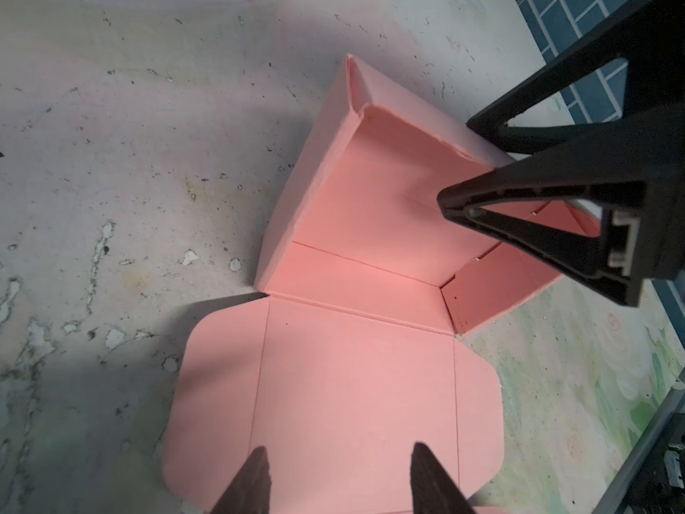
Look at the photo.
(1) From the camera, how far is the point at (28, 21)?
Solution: 7 in, roughly.
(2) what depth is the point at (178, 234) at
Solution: Depth: 6 in.
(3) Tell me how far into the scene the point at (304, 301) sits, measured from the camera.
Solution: The point at (304, 301) sits about 7 in away.
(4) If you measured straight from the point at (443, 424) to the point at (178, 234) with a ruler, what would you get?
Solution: roughly 8 in
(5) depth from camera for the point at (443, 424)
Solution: Its depth is about 8 in.
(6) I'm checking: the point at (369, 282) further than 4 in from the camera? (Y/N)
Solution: Y
